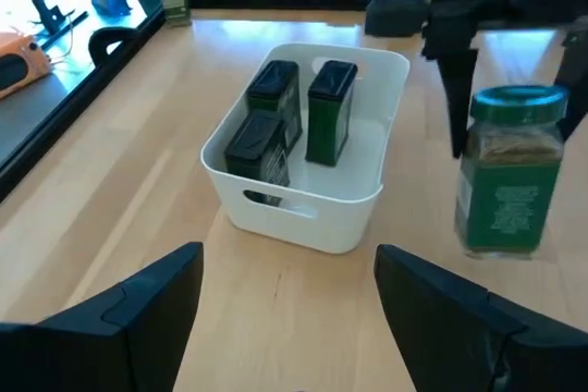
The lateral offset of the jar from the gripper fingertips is one hundred thirty-nine millimetres right.
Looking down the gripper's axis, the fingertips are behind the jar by one hundred millimetres.
